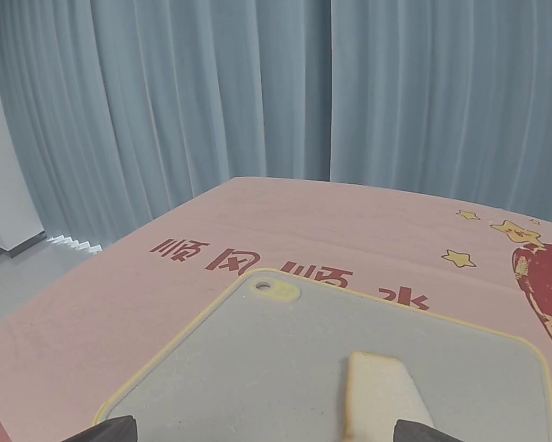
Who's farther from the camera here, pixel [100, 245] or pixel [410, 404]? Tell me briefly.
Pixel [100, 245].
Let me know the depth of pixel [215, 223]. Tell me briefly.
380 mm or so.
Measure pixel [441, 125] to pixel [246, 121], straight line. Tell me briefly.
About 717 mm, straight-line.
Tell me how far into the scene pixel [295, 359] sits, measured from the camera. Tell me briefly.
About 159 mm from the camera.
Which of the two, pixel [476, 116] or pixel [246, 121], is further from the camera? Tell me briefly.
Pixel [246, 121].
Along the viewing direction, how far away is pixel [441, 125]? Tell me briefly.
Somewhere near 828 mm.
